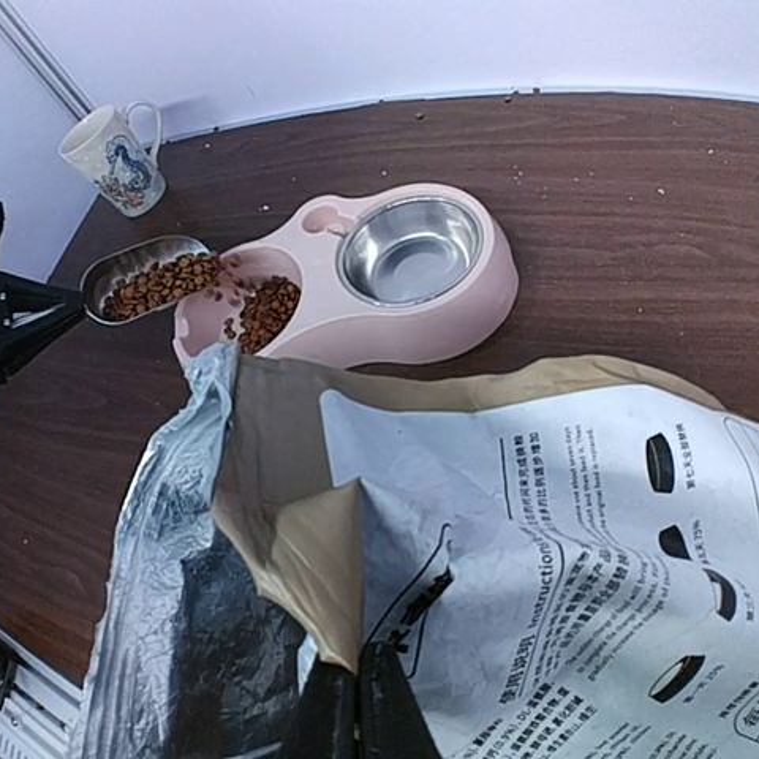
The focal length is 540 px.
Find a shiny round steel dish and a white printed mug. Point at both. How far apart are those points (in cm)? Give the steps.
Shiny round steel dish: pixel (416, 245), depth ≈ 45.2 cm
White printed mug: pixel (100, 146), depth ≈ 56.6 cm
Gap in the image plane ≈ 39.9 cm
Depth gap = 56.6 - 45.2 = 11.4 cm
Straight-line distance = sqrt(gap in the image plane^2 + depth gap^2) = sqrt(39.9^2 + 11.4^2) = 41.5 cm
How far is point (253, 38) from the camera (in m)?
0.59
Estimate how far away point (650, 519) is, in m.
0.14
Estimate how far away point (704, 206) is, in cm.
38.6
